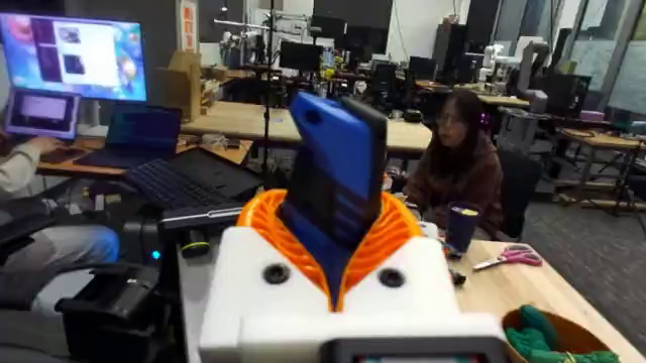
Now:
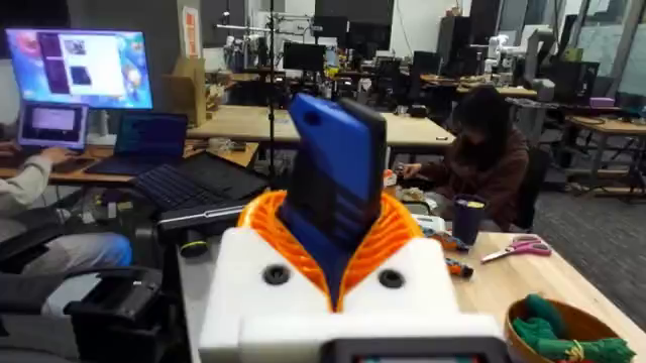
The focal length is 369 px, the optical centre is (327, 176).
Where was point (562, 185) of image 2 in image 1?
[551, 195]
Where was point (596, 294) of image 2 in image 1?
[586, 307]
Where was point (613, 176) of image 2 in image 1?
[599, 189]
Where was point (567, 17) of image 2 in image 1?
[561, 30]
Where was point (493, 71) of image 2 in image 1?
[487, 79]
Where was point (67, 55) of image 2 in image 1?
[60, 43]
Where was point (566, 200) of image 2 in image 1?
[554, 210]
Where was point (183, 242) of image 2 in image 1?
[185, 242]
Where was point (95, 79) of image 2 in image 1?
[88, 68]
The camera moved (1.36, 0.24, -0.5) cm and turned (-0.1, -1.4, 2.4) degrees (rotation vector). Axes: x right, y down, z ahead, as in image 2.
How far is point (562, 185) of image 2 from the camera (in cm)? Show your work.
Match in image 1: (551, 195)
Lens distortion: small
With the camera's turn undone = (551, 195) rotated by (0.1, 1.4, -2.4) degrees = (564, 185)
Disparity in x = 564 − 562 = 2 px, too small to triangulate
Depth by eye ≈ 332.6 cm
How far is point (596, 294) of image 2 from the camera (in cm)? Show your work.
Match in image 1: (586, 307)
Lens distortion: small
With the camera's turn undone = (586, 307) rotated by (0.1, 1.4, -2.4) degrees = (605, 297)
Disparity in x = 605 − 596 = 9 px, too small to triangulate
Depth by eye ≈ 73.4 cm
